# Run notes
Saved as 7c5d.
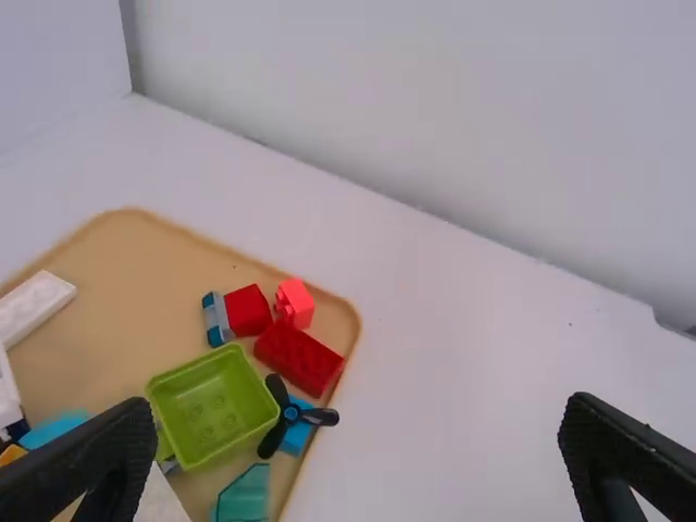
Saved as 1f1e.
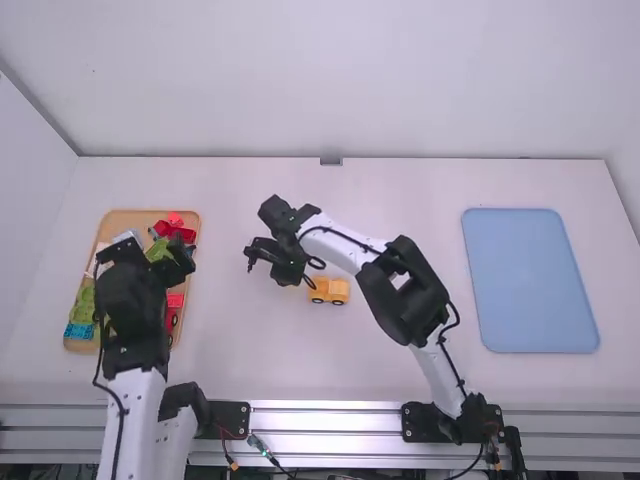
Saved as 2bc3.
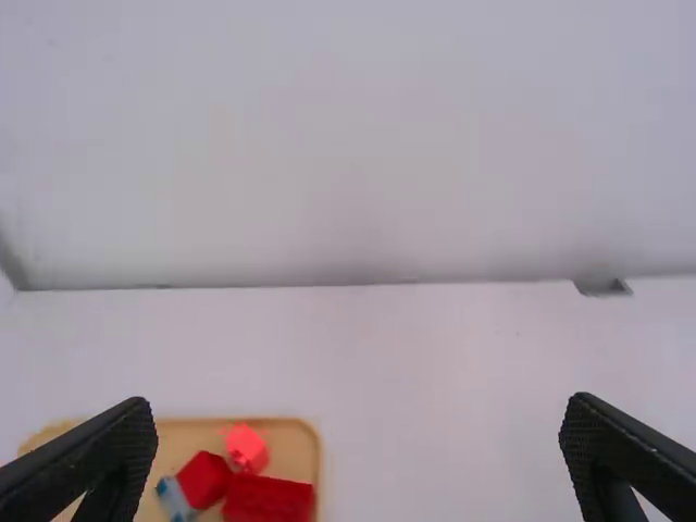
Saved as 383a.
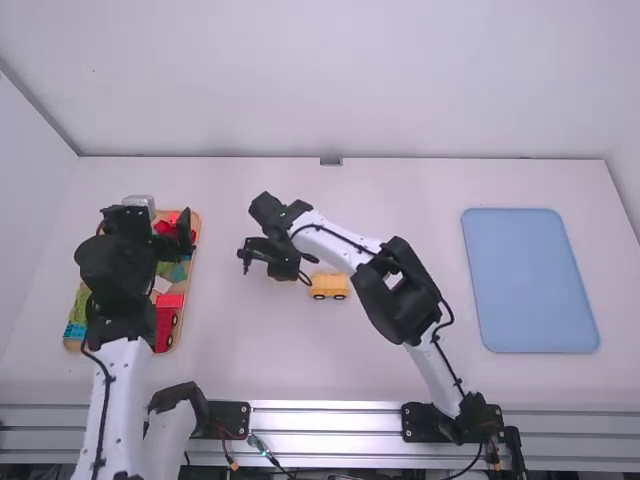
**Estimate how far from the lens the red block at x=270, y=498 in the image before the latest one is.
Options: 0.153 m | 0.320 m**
0.320 m

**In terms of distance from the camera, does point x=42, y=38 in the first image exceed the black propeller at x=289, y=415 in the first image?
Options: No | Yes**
Yes

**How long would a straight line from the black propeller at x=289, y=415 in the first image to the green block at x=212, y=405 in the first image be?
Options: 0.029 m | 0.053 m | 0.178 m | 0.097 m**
0.053 m

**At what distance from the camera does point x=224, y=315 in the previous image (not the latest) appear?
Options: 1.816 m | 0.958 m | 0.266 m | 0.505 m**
0.505 m

